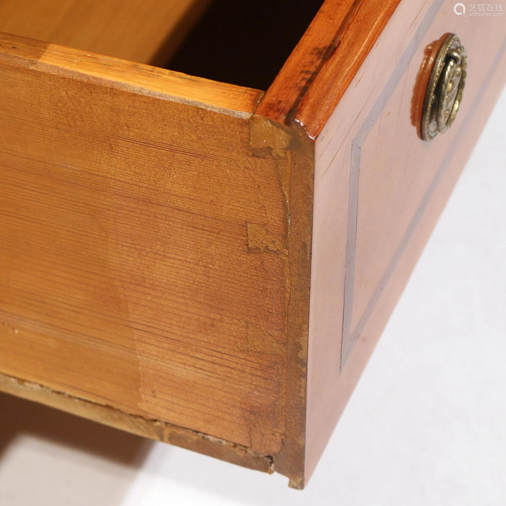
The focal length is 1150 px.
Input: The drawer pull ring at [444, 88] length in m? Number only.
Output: 0.050
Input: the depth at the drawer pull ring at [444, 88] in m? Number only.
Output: 0.528
